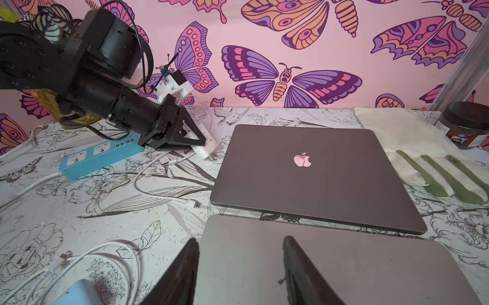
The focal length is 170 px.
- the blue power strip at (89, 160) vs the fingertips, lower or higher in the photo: Higher
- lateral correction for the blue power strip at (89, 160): Left
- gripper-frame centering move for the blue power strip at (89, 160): 32 centimeters left, 9 centimeters down
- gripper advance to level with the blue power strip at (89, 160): 25 centimeters
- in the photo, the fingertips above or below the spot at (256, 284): Above
